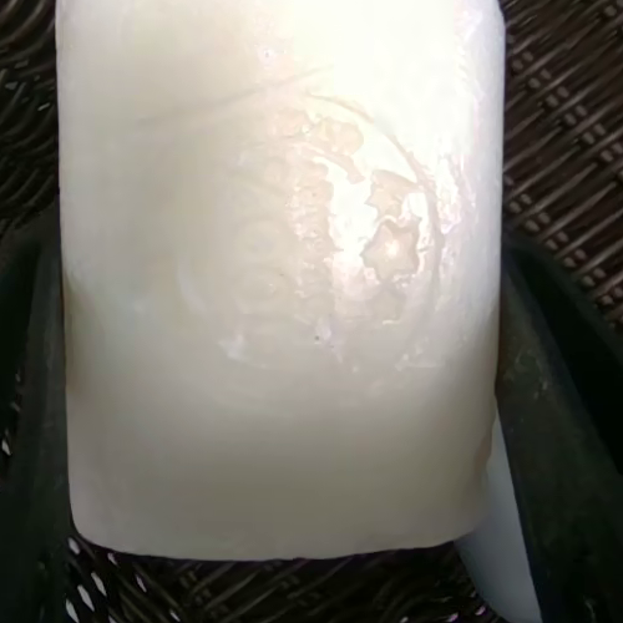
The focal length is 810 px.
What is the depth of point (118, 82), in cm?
11.0
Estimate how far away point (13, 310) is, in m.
0.108
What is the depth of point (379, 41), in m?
0.107
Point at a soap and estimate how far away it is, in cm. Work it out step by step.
Location: (278, 47)
Endpoints: (61, 241), (500, 241)
Size in pixels = 500 - 61 = 439 px
Real size ~ 6.2 cm
Distance = focal length * real size / size in pixels = 810 * 6.2 / 439 = 11.4 cm
